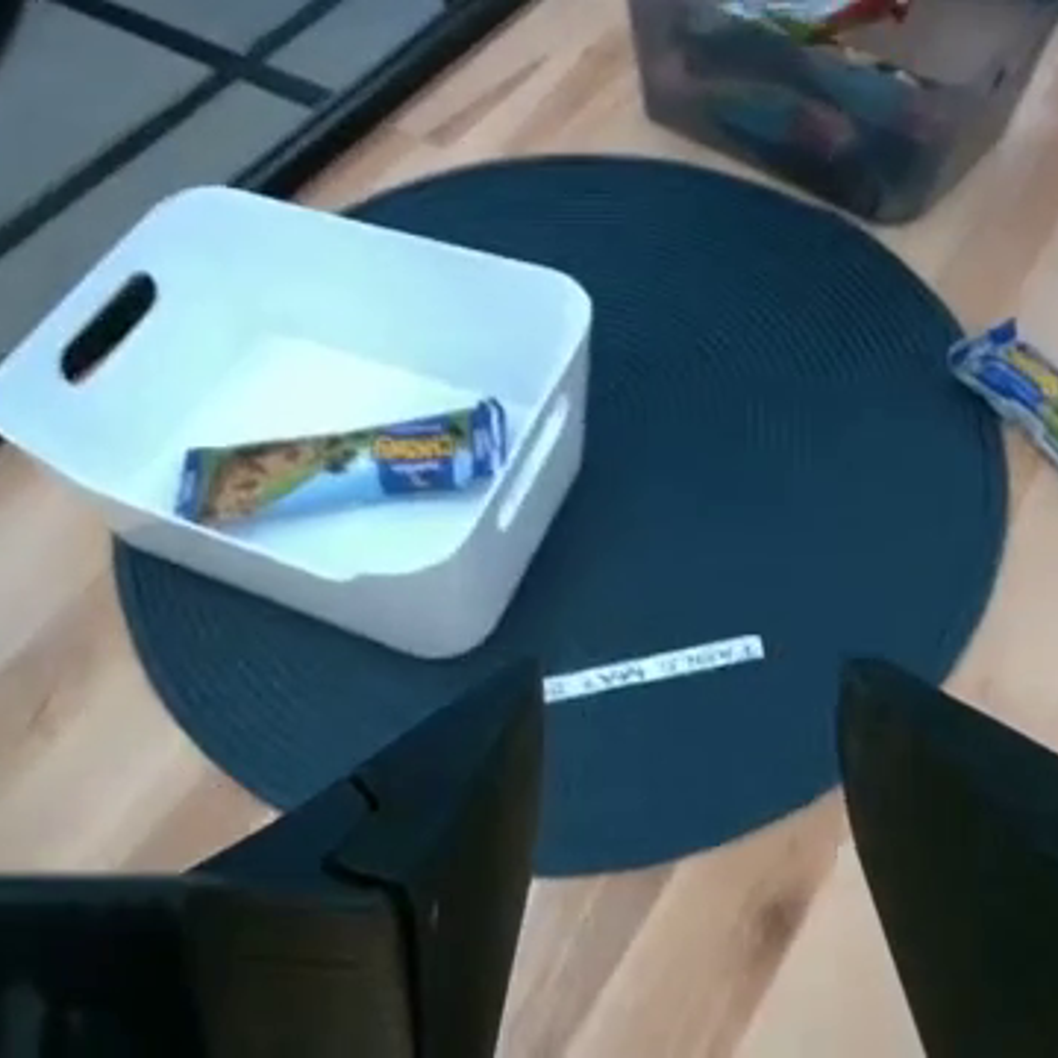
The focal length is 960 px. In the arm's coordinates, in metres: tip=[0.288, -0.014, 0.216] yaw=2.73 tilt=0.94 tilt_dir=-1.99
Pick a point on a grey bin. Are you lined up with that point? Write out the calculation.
Grey bin: at (868, 116)
Where the gripper would land if lowered vertically: (643, 1005)
Error right in the image ≈ 0.112 m
Error up in the image ≈ 0.369 m
Image right, in the arm's axes = (cos(yaw), sin(yaw)) = (cos(2.73), sin(2.73)) = (-0.916, 0.400)
Image up, in the arm's axes = (-sin(yaw), cos(yaw)) = (-0.400, -0.916)
Move = error right × image right + error up × image up = 0.112 × (-0.916, 0.400) + 0.369 × (-0.400, -0.916) = (-0.250, -0.293) m
Goal = tip + move = (0.288, -0.014) + (-0.250, -0.293) = (0.038, -0.307) m
Length of the move = √((-0.250)² + (-0.293)²) = 0.385 m
Lined up (within 0.02 m)? 0.385 ≥ 0.02, so no
